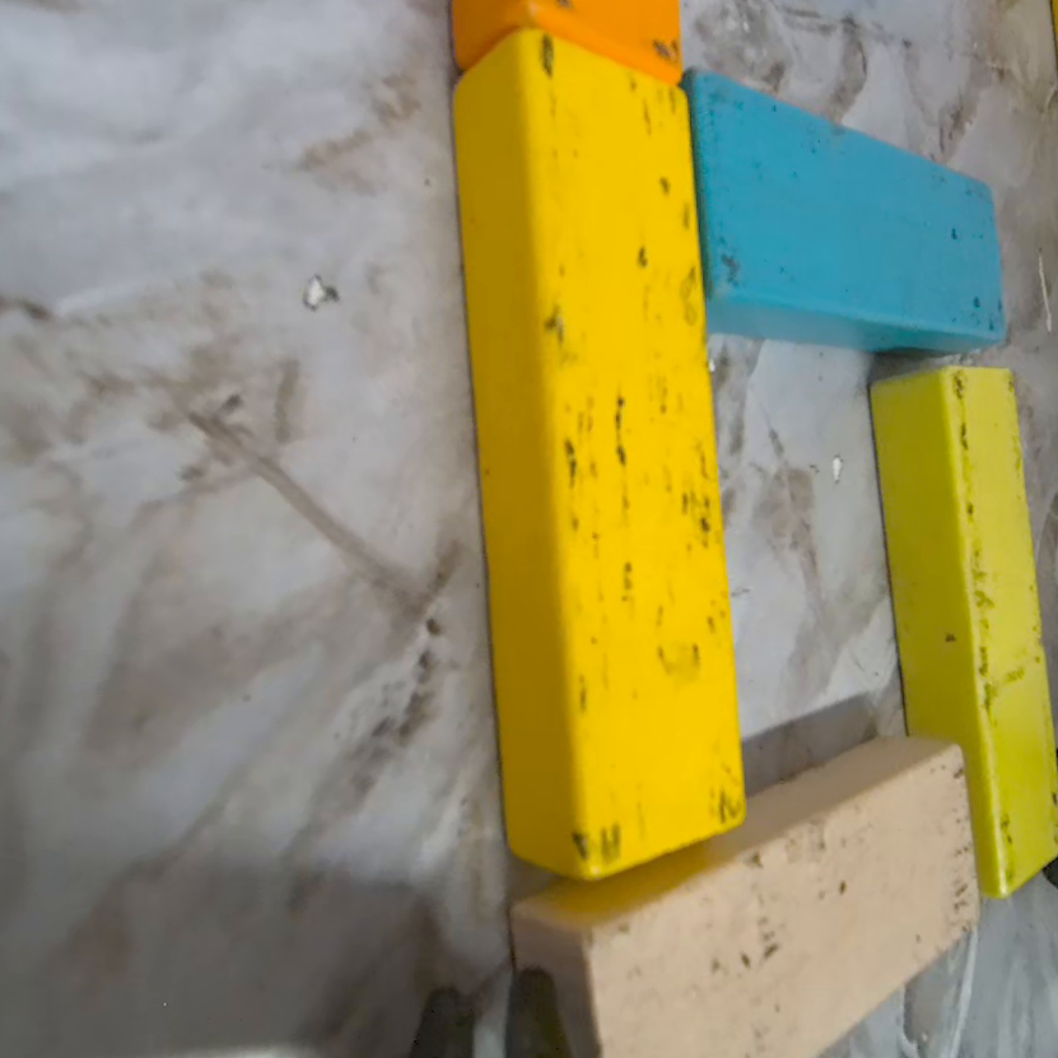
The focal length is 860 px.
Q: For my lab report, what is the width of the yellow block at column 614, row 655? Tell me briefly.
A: About 31 mm, judging by the image.
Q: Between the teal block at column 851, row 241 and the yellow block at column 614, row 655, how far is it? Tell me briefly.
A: About 80 mm, straight-line.
